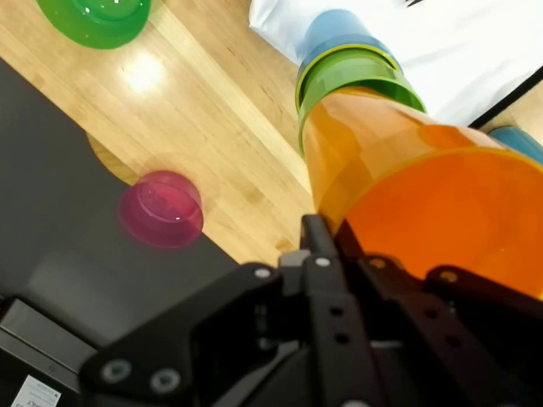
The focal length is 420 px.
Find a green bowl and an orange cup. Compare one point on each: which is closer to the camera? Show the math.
Green bowl: at (102, 19), depth ≈ 46.1 cm
Orange cup: at (442, 199), depth ≈ 21.1 cm
Comparison: 21.1 < 46.1
Answer: orange cup
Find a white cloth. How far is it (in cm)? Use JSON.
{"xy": [472, 41], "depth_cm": 44.8}
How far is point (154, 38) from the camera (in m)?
0.476
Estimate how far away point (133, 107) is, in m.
0.530
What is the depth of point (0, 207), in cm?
195.2
